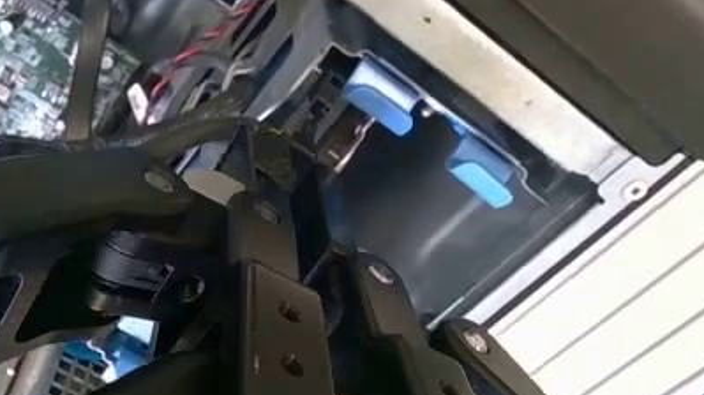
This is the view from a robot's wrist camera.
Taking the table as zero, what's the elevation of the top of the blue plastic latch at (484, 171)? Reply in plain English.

It reaches 0.159 m.

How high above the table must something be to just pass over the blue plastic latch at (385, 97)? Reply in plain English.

Its top is 0.157 m up.

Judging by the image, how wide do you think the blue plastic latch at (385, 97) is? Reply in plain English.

My estimate is 0.015 m.

